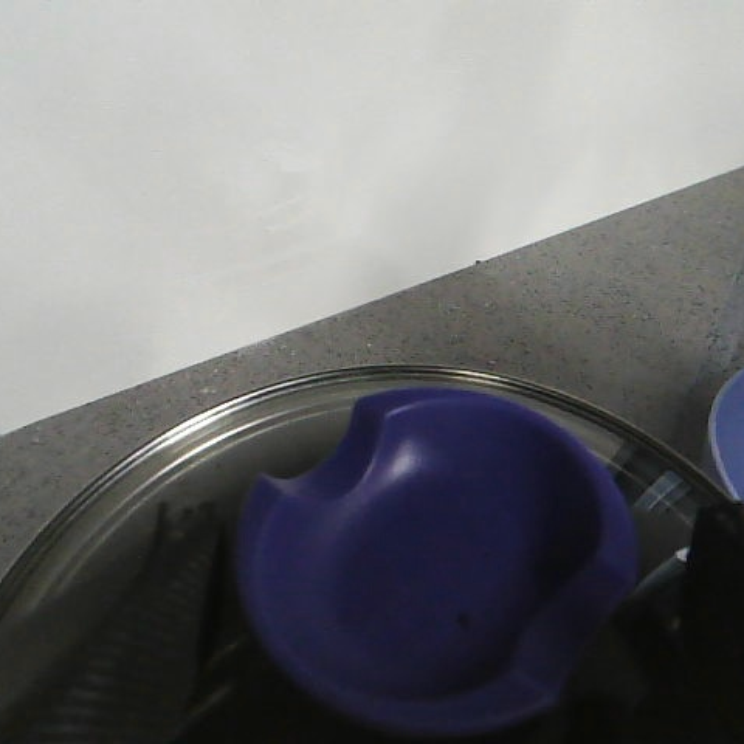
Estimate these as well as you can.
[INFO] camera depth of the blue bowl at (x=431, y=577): 119mm.
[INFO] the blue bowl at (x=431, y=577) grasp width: 51mm.
